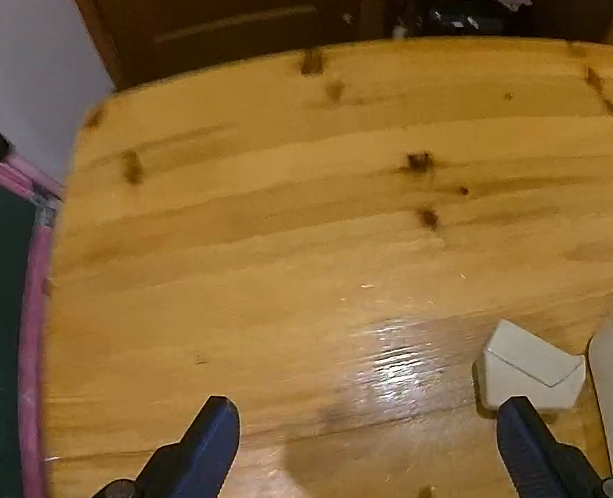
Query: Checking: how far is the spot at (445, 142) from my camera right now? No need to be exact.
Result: 30 cm
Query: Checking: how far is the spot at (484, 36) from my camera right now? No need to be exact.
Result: 85 cm
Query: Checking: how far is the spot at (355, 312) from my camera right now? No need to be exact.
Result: 25 cm
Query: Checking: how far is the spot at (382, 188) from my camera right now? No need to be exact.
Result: 29 cm
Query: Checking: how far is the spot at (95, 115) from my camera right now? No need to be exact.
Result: 37 cm
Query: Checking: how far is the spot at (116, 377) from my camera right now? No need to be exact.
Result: 25 cm
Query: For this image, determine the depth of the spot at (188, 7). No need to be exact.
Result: 115 cm
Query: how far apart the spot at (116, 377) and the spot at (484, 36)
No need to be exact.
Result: 98 cm
